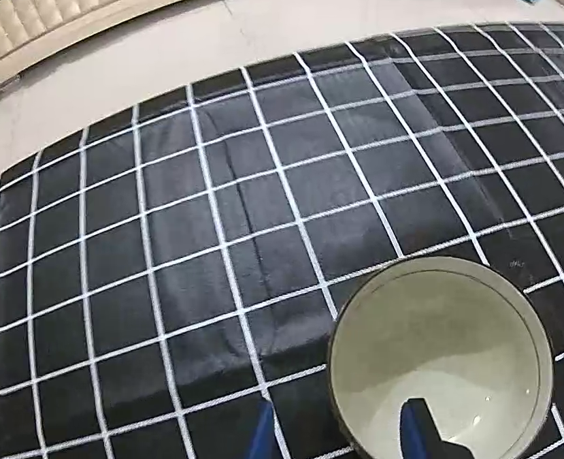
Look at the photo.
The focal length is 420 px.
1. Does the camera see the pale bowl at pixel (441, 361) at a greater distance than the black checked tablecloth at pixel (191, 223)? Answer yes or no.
no
